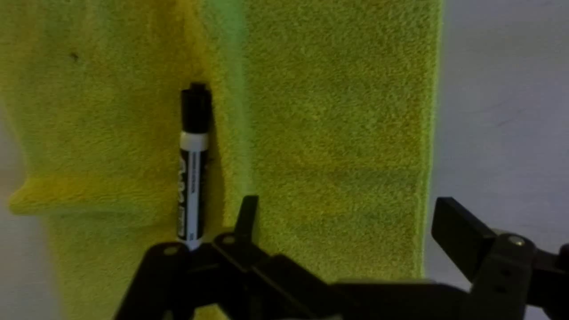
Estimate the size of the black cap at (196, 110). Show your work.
Physical span ≈ 3.1 cm
Edges: (195, 82), (197, 133)
Span in the image = √((197 − 195)² + (133 − 82)²) = 51 px
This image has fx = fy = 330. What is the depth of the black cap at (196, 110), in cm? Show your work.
Depth = focal length × physical span / span in the image = 330 × 3.1 / 51 = 20.1 cm
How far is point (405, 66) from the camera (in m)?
0.171
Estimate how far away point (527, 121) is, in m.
0.170
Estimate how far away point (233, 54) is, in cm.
18.5
